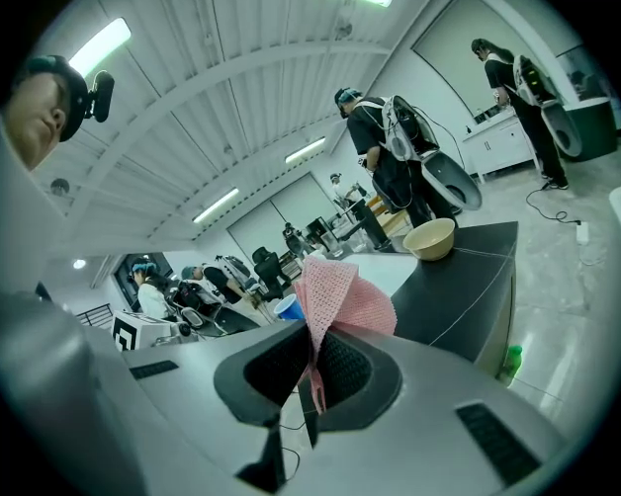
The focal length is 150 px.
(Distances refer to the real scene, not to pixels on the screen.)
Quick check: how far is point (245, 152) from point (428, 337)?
about 347.3cm
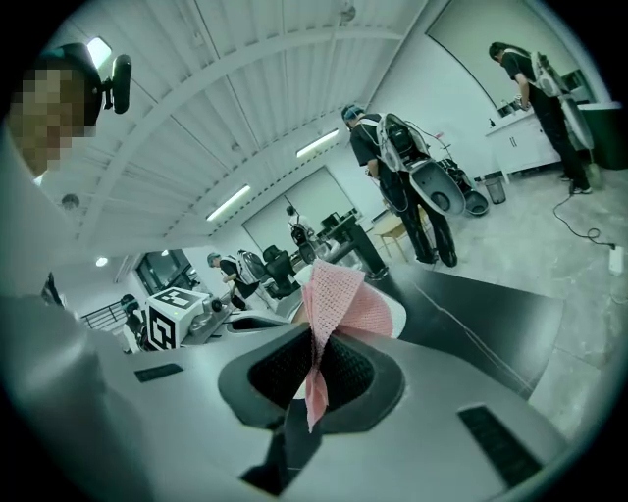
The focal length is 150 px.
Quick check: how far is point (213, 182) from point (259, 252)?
about 251.8cm
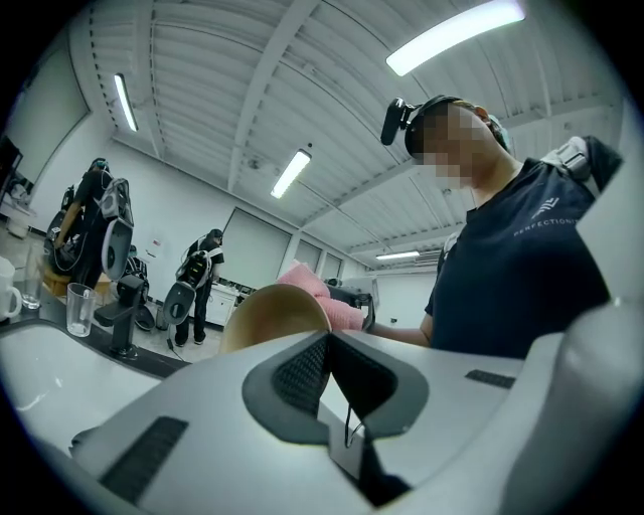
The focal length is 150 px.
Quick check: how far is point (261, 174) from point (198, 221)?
about 176.6cm
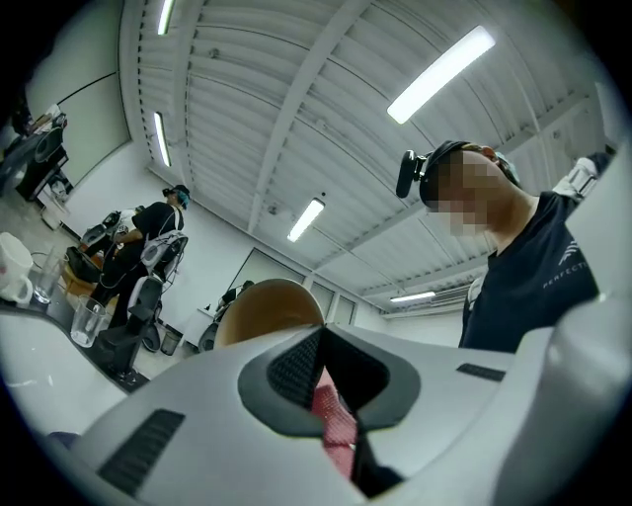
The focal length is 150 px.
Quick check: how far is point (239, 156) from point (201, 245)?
about 226.6cm
